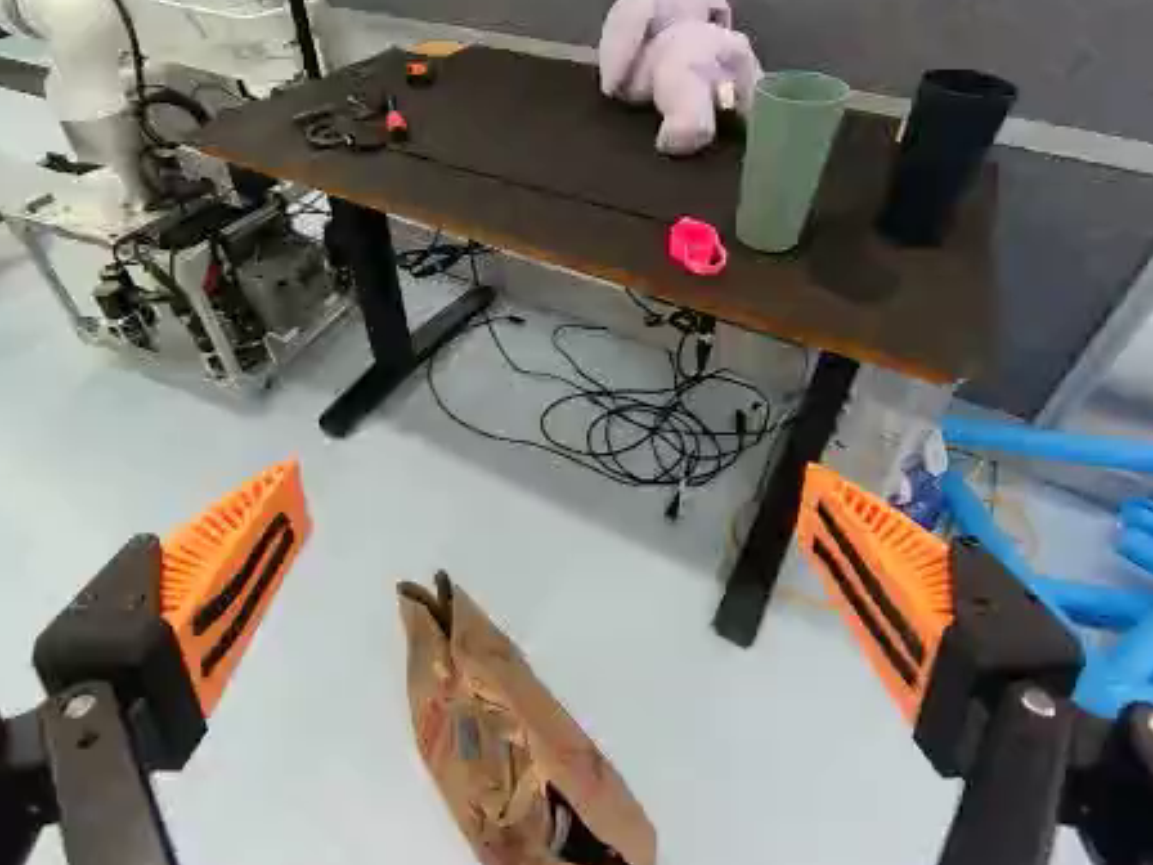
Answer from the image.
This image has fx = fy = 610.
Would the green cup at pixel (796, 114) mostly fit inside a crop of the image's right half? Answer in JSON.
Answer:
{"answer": "yes"}
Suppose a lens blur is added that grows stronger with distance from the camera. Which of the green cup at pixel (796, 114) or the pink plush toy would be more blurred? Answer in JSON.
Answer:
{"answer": "the pink plush toy"}
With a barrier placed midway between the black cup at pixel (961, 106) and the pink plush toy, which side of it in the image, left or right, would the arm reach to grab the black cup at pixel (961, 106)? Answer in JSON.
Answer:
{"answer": "right"}
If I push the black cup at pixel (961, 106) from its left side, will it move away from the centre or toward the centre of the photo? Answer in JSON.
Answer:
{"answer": "away from the centre"}
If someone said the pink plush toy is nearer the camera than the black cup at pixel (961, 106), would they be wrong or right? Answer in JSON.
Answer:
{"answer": "wrong"}
